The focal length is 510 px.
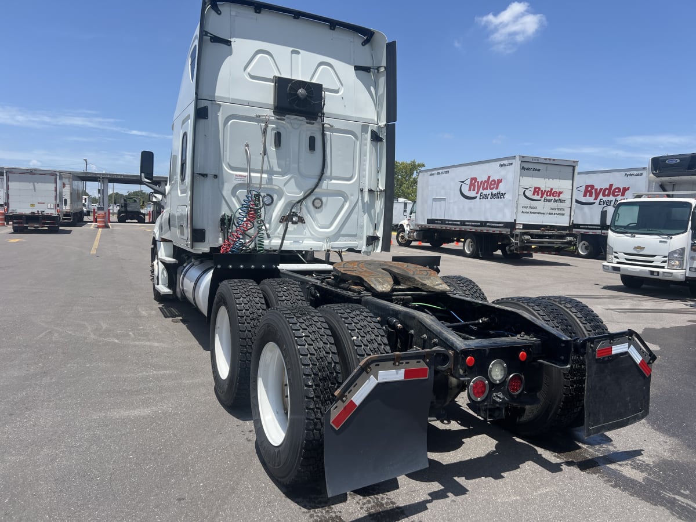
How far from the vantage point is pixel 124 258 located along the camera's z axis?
16.3m

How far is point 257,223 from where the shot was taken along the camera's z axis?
18.8 feet

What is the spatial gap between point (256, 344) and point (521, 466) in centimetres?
203

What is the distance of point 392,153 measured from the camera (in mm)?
6289

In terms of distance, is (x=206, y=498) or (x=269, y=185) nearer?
(x=206, y=498)

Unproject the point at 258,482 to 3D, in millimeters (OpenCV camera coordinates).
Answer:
(-561, 1399, 3188)

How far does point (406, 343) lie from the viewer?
3504 millimetres

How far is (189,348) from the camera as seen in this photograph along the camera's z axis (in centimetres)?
618

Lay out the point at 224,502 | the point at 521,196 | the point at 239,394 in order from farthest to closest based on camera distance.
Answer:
the point at 521,196, the point at 239,394, the point at 224,502

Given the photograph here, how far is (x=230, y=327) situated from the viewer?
445 cm

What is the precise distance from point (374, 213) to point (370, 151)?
0.78 metres

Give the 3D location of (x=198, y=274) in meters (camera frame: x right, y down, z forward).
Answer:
(-1.79, 0.16, 6.05)

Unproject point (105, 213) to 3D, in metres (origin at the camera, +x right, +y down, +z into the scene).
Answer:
(-18.20, -3.55, 38.00)

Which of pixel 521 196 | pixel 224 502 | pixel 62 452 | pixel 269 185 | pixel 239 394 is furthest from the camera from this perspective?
pixel 521 196

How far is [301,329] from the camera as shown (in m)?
3.14

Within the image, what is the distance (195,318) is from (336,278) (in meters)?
4.06

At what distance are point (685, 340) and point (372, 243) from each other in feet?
16.0

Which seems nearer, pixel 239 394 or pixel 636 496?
pixel 636 496

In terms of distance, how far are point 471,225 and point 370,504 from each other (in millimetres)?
19396

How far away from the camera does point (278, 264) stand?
5414mm

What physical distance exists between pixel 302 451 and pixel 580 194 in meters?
23.2

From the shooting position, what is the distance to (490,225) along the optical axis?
65.9ft
